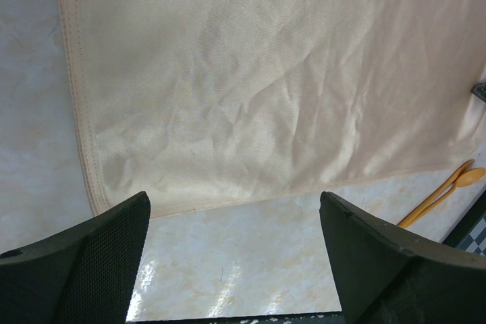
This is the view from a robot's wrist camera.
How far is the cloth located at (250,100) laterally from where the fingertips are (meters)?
0.012 m to the right.
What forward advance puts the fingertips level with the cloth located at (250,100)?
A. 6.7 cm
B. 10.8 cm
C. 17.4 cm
B
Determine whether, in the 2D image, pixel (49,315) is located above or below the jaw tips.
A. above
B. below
B
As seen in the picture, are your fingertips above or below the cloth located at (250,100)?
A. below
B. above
A
